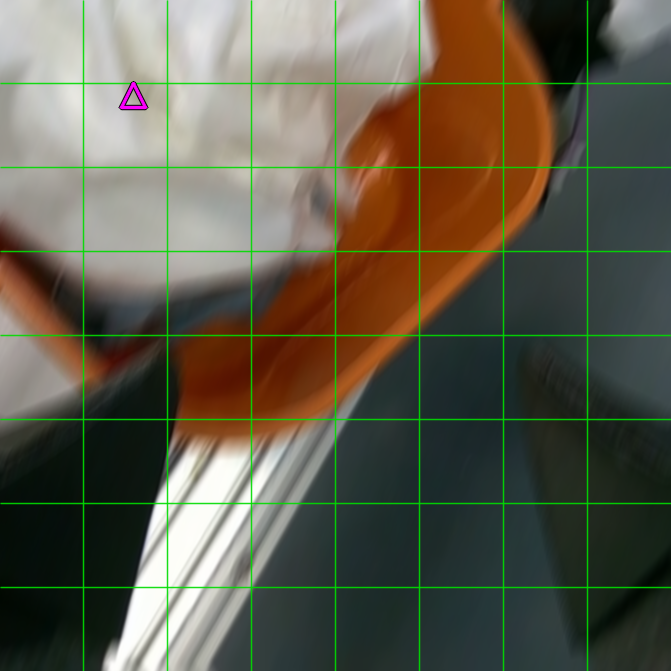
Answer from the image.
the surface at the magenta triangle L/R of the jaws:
left
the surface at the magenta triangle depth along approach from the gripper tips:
13.9 cm
